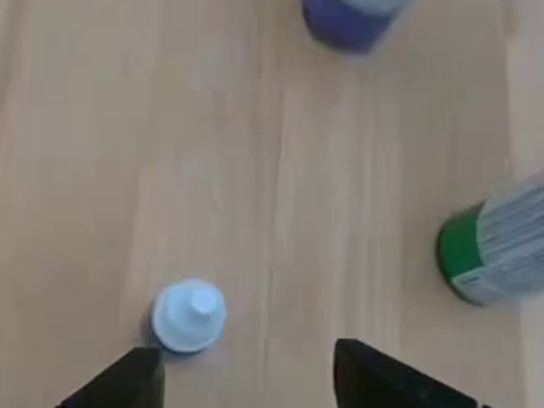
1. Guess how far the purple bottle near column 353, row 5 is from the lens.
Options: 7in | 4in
7in
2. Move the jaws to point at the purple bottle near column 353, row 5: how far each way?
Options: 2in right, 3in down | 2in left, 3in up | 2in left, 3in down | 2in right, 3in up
2in right, 3in up
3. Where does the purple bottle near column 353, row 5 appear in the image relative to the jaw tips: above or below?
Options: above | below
above
